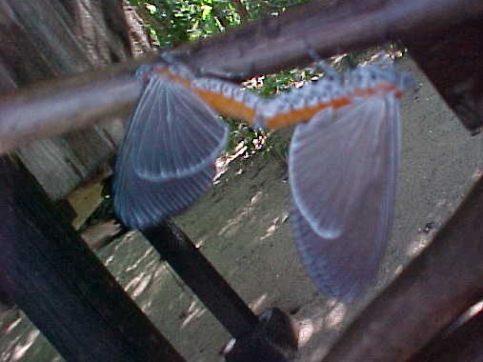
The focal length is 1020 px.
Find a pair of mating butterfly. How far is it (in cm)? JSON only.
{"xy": [316, 159], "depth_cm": 18.9}
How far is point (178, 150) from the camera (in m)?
0.209
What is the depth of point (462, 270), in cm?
19.3
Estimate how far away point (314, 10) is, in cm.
20.2
